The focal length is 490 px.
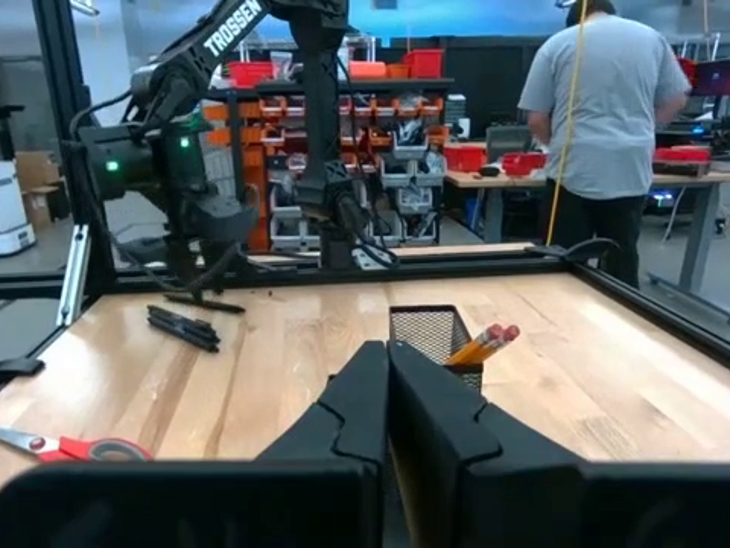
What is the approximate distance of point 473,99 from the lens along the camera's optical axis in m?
3.720

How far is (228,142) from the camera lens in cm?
228.3

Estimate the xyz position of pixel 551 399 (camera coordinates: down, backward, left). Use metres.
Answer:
(0.112, -0.448, -0.165)

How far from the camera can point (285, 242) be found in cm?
215.6

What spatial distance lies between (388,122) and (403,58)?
34.2 cm

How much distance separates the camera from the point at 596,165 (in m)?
1.535

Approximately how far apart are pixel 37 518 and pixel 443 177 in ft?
7.180

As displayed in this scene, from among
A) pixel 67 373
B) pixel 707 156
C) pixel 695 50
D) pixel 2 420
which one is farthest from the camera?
pixel 695 50

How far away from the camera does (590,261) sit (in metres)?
0.799

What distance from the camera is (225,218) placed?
538mm

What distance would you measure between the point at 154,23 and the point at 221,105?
267.0 centimetres

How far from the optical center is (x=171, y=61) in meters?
0.505

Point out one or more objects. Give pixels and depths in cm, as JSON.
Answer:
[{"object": "pens", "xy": [184, 323], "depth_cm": 58.0}]

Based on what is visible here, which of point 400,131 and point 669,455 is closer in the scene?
point 669,455

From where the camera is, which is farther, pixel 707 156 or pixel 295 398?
pixel 707 156

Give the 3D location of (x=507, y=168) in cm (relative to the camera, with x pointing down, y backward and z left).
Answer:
(-50.0, -236.5, -66.7)

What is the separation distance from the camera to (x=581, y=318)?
614mm

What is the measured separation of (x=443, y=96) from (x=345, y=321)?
1820 millimetres
